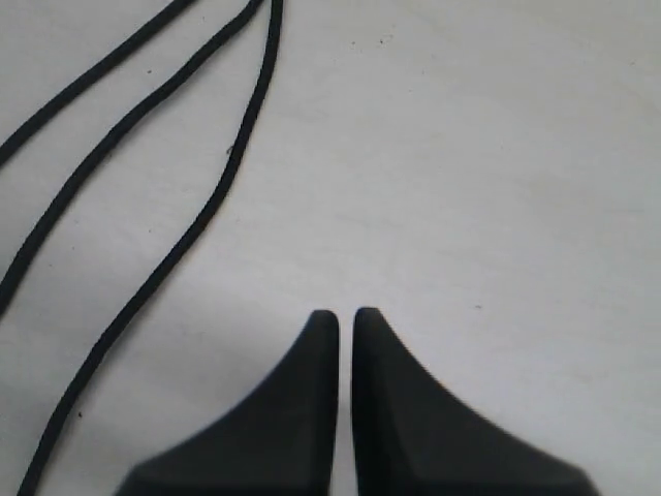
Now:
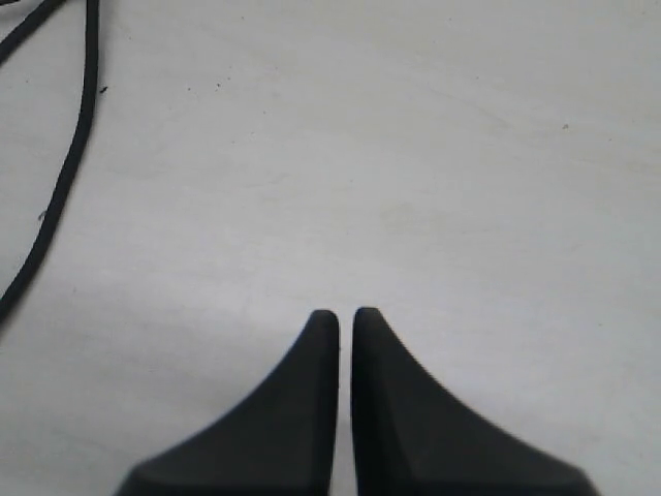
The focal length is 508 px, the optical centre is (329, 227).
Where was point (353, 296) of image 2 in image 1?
[492, 258]
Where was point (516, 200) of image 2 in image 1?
[659, 187]
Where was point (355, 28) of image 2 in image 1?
[513, 0]
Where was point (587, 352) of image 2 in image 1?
out of view
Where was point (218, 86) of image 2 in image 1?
[377, 42]
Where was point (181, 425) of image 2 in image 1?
hidden
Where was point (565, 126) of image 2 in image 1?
out of view
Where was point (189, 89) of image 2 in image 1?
[349, 42]
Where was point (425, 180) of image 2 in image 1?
[570, 156]
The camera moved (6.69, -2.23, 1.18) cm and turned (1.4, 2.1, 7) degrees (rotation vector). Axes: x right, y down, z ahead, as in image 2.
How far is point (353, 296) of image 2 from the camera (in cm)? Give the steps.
In image 1: (492, 258)
Lens distortion: small
Corrected for the turn = (492, 258) rotated by (-1.4, -2.1, -7) degrees = (475, 251)
Shift in x = 475 - 353 = 122 px
Pixels from centre = 475 - 329 = 146 px
Depth = (focal length * move right - pixels from centre * move ahead) / shift = (508 * 6.69 - 146 * 1.18) / 122 = (3398.52 - 172.28) / 122 = 3226.24 / 122 = 26.4 cm
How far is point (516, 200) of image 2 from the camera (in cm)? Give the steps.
In image 1: (659, 187)
Lens distortion: small
Corrected for the turn = (659, 187) rotated by (-1.4, -2.1, -7) degrees = (626, 162)
Shift in x = 626 - 516 = 110 px
Pixels from centre = 626 - 329 = 297 px
Depth = (focal length * move right - pixels from centre * move ahead) / shift = (508 * 6.69 - 297 * 1.18) / 110 = (3398.52 - 350.46) / 110 = 3048.06 / 110 = 27.7 cm
